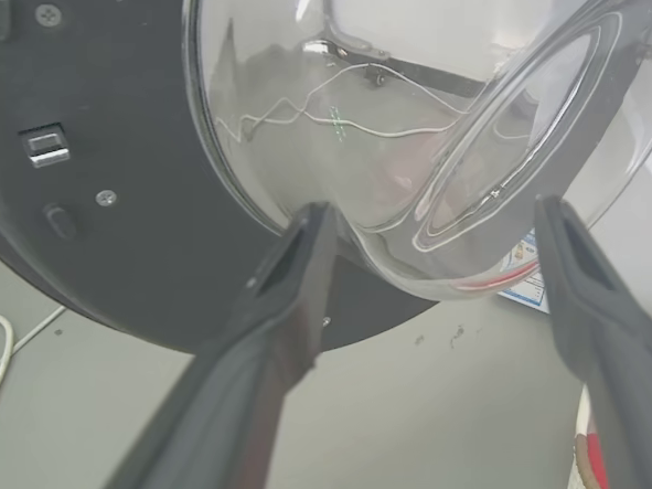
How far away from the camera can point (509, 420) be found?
635mm

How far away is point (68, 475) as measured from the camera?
0.659 metres

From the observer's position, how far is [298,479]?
62.3cm

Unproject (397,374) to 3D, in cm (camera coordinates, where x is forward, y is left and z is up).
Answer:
(69.9, -9.0, -16.2)

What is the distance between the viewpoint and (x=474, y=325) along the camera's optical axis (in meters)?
0.743

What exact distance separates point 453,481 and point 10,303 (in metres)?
0.632

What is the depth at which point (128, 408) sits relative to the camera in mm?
706

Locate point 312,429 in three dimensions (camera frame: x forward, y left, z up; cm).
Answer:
(66.1, 1.1, -20.8)

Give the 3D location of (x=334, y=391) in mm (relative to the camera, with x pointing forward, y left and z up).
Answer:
(694, -13, -175)

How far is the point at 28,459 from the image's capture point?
0.676 m

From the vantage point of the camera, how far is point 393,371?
2.314ft

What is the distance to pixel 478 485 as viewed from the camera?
590 mm

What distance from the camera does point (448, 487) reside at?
1.946 feet
